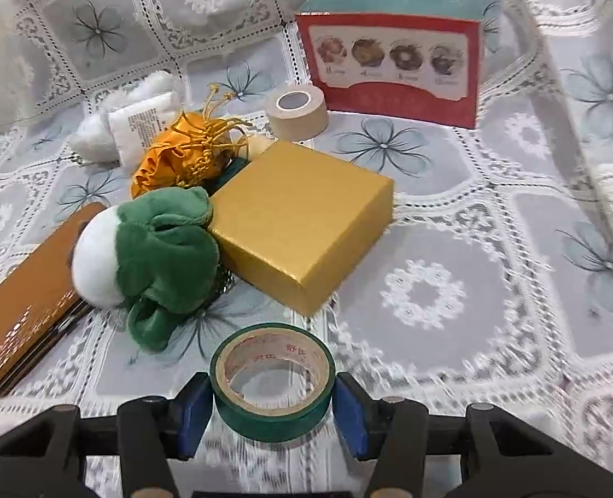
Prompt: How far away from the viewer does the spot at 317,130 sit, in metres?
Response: 0.315 metres.

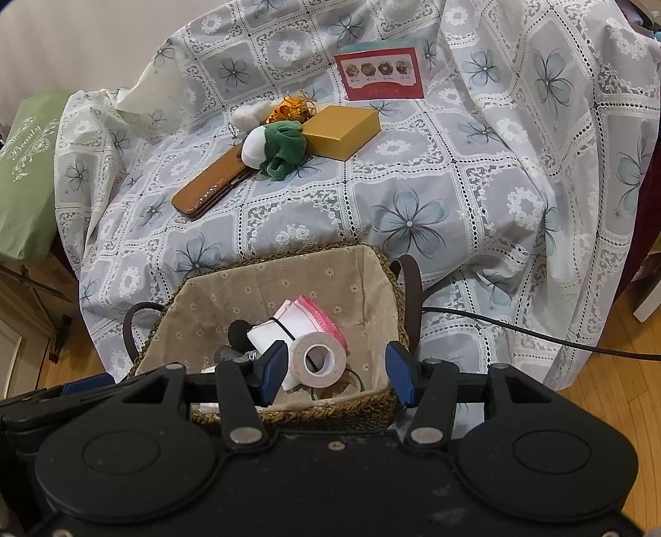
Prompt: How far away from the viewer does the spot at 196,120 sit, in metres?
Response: 0.587 metres.

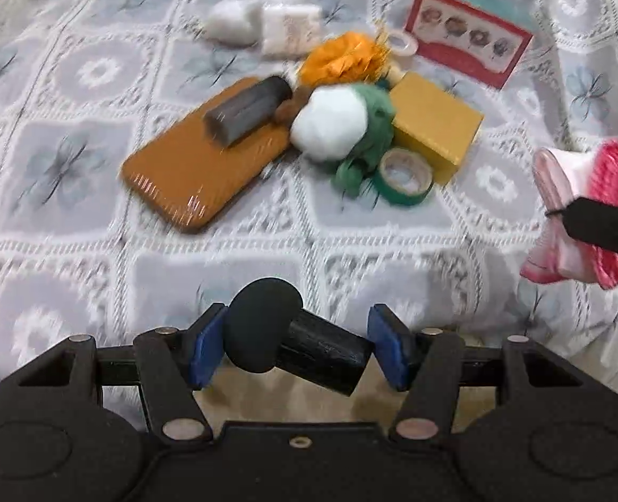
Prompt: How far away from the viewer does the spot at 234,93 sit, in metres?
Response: 0.297 metres.

